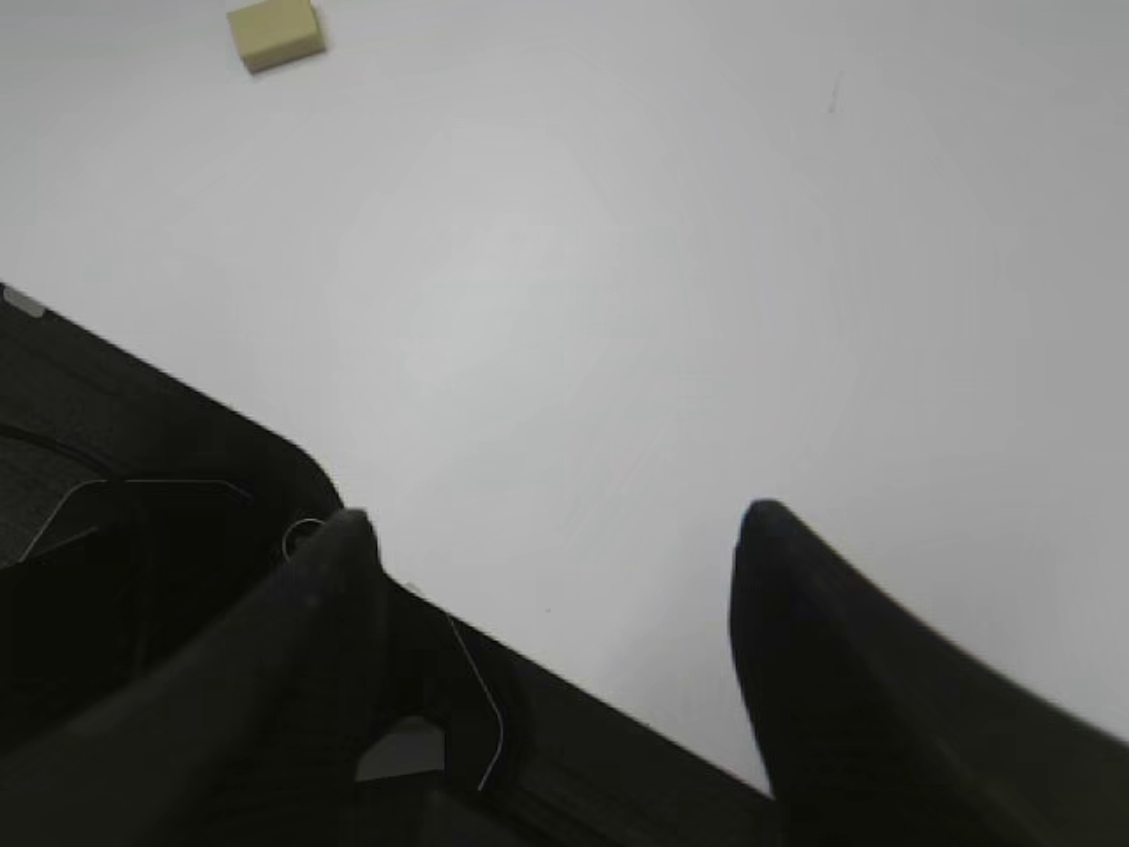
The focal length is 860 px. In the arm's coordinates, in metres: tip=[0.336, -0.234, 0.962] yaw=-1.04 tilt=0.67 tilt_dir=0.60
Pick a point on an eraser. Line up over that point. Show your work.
Eraser: at (276, 30)
Spot straight below the gripper: (576, 590)
Error right in the picture ≈ -0.111 m
Error up in the picture ≈ 0.208 m
Picture right, in the arm's axes = (cos(yaw), sin(yaw)) = (cos(-1.04), sin(-1.04)) = (0.506, -0.862)
Picture up, in the arm's axes = (-sin(yaw), cos(yaw)) = (0.862, 0.506)
Move = error right × picture right + error up × picture up = -0.111 × (0.506, -0.862) + 0.208 × (0.862, 0.506) = (0.123, 0.201) m
Goal = tip + move = (0.336, -0.234) + (0.123, 0.201) = (0.459, -0.033) m
Length of the move = √(0.123² + 0.201²) = 0.236 m
Lined up before moving (within 0.02 m)? 0.236 ≥ 0.02, so no
